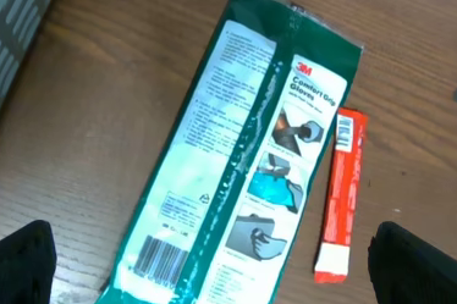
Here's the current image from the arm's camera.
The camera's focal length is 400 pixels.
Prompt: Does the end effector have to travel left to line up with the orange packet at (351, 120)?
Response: nope

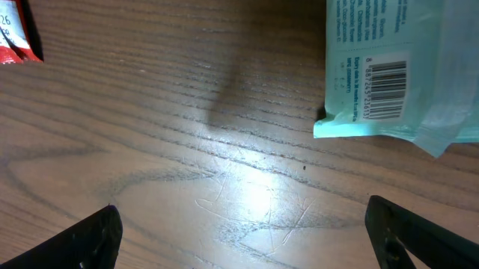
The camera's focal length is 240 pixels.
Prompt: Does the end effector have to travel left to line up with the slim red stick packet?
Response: yep

